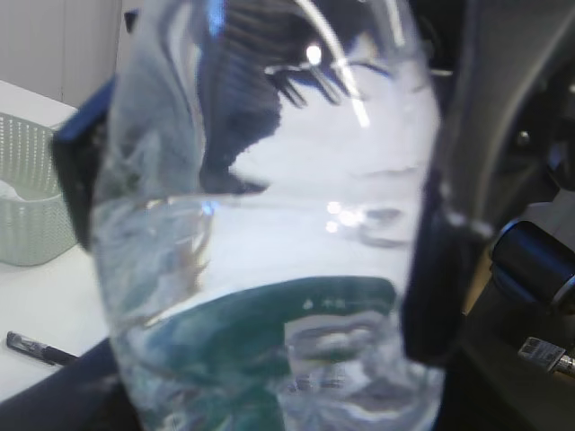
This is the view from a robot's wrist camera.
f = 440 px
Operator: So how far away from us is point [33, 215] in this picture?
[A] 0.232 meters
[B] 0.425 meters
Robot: B
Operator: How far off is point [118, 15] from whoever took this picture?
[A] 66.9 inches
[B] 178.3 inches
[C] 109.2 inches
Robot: A
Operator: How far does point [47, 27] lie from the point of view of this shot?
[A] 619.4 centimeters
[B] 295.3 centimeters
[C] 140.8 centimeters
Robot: C
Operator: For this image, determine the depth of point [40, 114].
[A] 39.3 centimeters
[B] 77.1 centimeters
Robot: B
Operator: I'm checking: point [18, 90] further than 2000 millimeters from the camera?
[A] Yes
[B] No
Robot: B
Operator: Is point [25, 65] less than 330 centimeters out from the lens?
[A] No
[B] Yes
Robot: B
